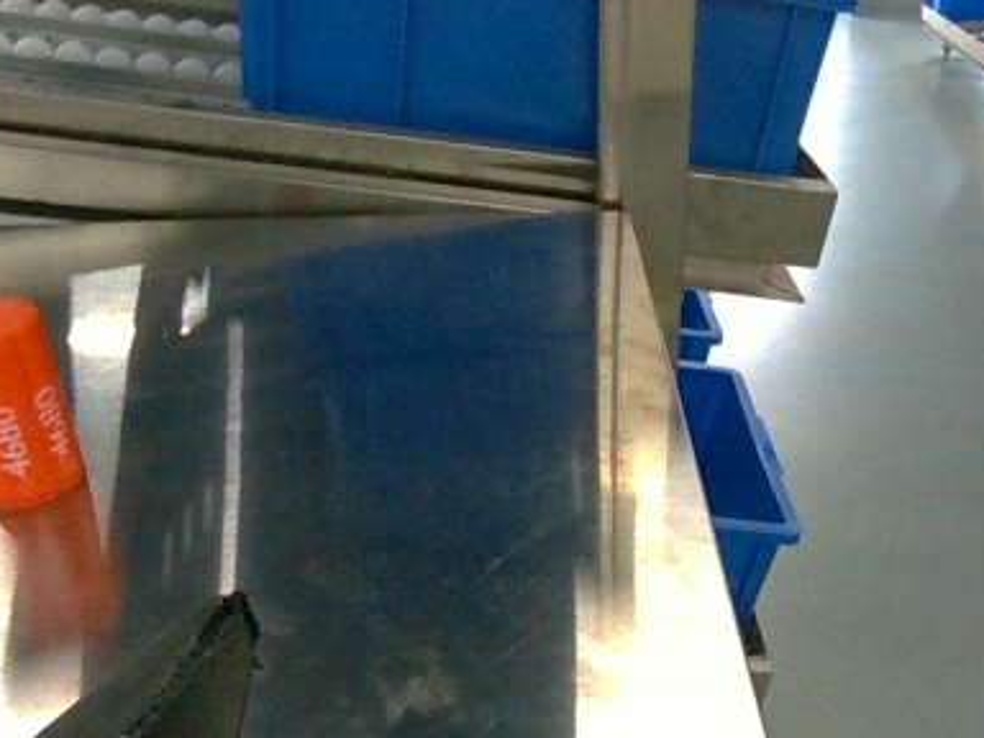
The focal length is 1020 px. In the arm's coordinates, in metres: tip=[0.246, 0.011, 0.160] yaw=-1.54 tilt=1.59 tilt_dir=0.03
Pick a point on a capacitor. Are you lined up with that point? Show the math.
Capacitor: at (6, 401)
Where the gripper would land, going straight down: below the picture
Error right in the picture ≈ -0.245 m
Error up in the picture ≈ 0.287 m
Picture right, in the arm's axes = (cos(yaw), sin(yaw)) = (cos(-1.54), sin(-1.54)) = (0.031, -1.000)
Picture up, in the arm's axes = (-sin(yaw), cos(yaw)) = (1.000, 0.031)
Move = error right × picture right + error up × picture up = -0.245 × (0.031, -1.000) + 0.287 × (1.000, 0.031) = (0.279, 0.254) m
Target = tip + move = (0.246, 0.011) + (0.279, 0.254) = (0.525, 0.265) m
Distance to move = √(0.279² + 0.254²) = 0.377 m
Lined up (within 0.02 m)? 0.377 ≥ 0.02, so no
